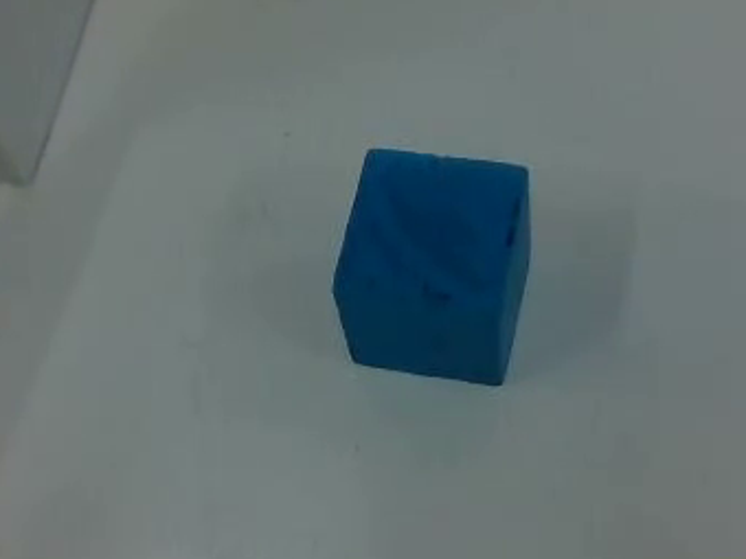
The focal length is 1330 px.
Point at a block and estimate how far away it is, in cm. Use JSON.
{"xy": [435, 266], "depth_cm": 37.7}
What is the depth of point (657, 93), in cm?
46.1
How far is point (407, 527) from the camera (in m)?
0.40
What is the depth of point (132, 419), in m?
0.43
